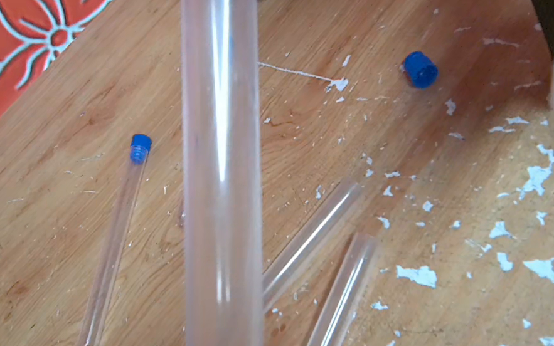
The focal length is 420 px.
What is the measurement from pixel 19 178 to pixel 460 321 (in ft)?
1.307

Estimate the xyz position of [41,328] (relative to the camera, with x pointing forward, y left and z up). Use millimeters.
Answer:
(295, 175, -108)

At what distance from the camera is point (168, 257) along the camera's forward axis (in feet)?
0.939

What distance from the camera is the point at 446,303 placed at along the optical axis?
0.214m

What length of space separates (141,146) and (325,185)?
0.161 metres

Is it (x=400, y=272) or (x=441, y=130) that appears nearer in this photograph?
(x=400, y=272)

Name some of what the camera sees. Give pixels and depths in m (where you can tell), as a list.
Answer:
- stoppered tube (120, 229): 0.316 m
- clear test tube (217, 131)

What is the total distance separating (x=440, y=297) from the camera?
0.711 feet

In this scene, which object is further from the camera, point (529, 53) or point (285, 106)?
point (285, 106)

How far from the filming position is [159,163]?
337 millimetres

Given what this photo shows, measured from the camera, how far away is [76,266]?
0.312m

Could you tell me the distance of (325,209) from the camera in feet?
0.861

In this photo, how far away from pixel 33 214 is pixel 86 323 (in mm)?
136

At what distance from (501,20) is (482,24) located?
0.011 metres

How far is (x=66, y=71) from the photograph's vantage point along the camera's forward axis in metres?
0.472

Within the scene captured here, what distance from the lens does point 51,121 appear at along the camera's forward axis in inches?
16.92

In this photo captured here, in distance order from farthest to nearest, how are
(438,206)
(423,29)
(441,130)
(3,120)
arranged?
(3,120), (423,29), (441,130), (438,206)

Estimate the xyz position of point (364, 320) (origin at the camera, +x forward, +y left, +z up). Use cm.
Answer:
(22.3, -4.3, -7.1)
